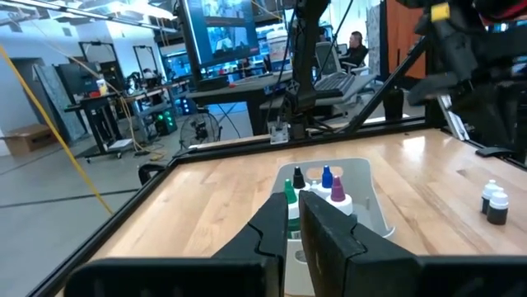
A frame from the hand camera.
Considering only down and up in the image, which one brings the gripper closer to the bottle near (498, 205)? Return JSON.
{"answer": "down"}
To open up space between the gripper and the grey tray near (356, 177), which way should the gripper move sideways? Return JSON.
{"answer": "left"}
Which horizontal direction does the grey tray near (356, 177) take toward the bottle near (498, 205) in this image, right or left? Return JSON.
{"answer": "right"}
